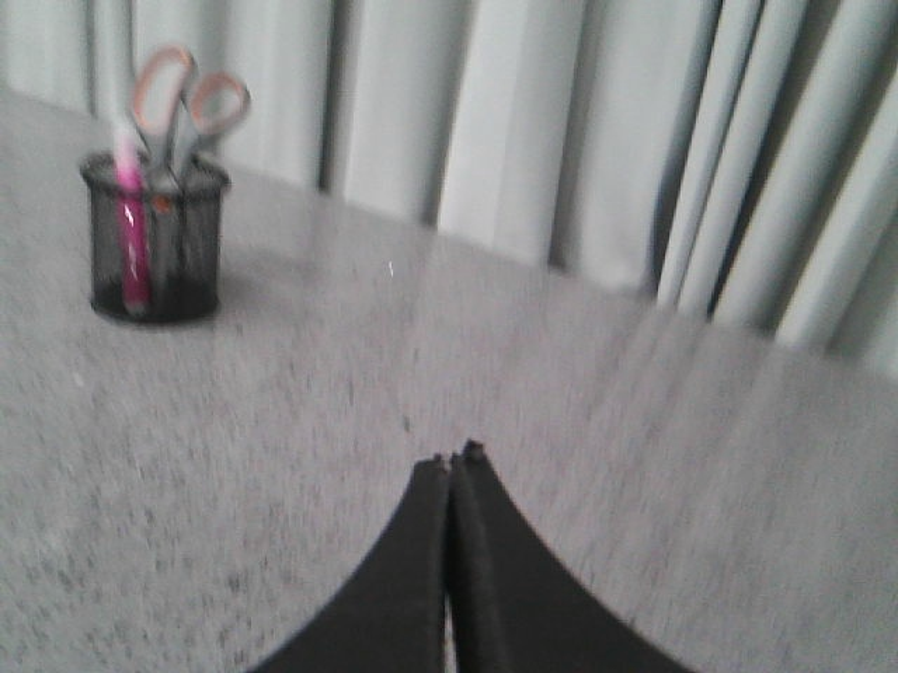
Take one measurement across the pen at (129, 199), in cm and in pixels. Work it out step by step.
Actual span ~ 13.0 cm
Endpoints: (125, 122), (137, 315)
Span in the image = sqrt((137 - 125)**2 + (315 - 122)**2) = 193 px
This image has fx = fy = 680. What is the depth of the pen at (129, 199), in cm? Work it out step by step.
Depth = focal length * actual span / span in the image = 680 * 13.0 / 193 = 45.8 cm
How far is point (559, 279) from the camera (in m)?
0.682
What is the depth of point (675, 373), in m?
0.546
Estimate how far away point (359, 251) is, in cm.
64.4
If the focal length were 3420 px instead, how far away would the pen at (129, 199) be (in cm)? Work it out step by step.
Depth = focal length * actual span / span in the image = 3420 * 13.0 / 193 = 230.4 cm
